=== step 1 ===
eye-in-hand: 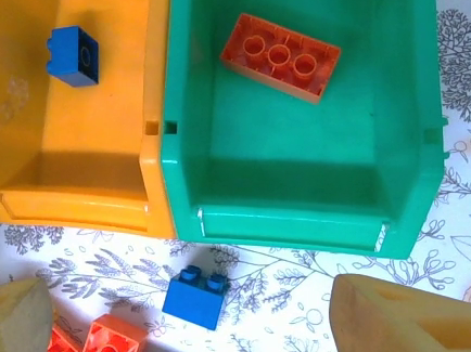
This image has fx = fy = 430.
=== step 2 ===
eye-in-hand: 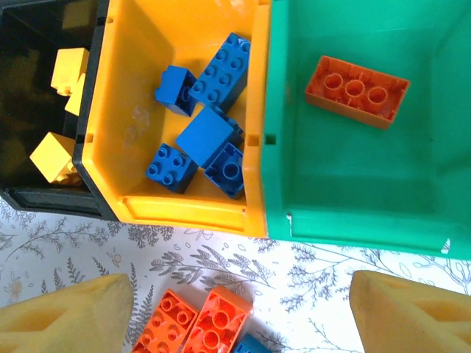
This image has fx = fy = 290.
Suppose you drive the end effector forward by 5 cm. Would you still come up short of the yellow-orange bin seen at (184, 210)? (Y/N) Y
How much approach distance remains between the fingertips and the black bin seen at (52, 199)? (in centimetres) About 14.7 cm.
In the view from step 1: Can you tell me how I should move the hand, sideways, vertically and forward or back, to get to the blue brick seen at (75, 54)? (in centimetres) Shift 6.9 cm left, 0.4 cm up and 19.6 cm forward.
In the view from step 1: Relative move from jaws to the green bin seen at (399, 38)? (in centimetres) You'd move 10.4 cm right, 2.8 cm up and 13.5 cm forward.
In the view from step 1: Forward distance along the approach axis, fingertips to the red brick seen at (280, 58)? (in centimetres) I'd say 17.9 cm.
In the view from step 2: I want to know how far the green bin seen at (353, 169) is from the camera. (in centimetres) About 21.5 cm.
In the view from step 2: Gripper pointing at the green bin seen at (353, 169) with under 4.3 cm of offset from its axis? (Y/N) N
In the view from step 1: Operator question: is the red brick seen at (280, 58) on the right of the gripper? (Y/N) Y
